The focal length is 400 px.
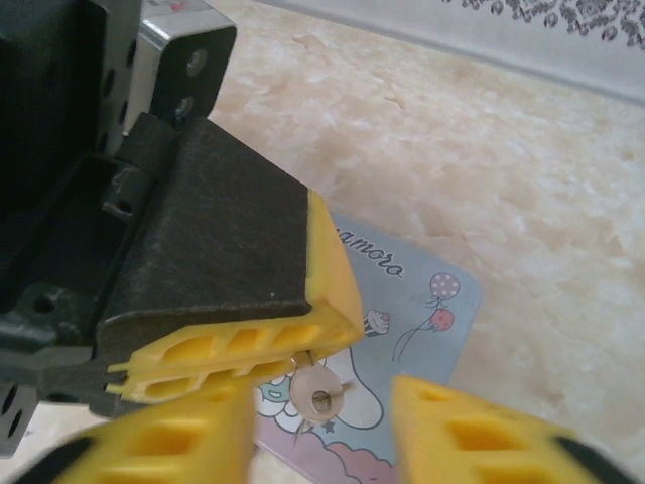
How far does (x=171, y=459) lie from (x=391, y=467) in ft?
0.45

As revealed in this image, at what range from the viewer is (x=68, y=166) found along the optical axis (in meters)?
0.08

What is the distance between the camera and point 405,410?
79 mm

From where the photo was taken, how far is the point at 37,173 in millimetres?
68

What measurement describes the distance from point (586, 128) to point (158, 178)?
444 millimetres

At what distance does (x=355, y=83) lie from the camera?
17.40 inches

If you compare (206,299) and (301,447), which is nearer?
(206,299)

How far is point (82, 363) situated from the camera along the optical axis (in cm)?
6.7

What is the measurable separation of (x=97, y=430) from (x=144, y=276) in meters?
0.03

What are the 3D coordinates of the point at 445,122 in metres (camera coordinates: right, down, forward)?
(0.126, -0.126, 0.403)

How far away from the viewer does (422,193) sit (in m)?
0.35

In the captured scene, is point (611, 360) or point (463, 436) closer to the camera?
point (463, 436)

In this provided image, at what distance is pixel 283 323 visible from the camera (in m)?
0.08

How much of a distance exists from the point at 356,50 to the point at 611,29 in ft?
0.89

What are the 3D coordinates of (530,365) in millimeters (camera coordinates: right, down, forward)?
(140, 80, 265)

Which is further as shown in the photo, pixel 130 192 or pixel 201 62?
pixel 201 62

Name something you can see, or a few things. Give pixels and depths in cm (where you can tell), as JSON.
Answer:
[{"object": "key", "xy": [320, 398]}, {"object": "tin", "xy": [428, 303], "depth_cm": 20.9}]

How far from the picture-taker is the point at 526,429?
66 mm
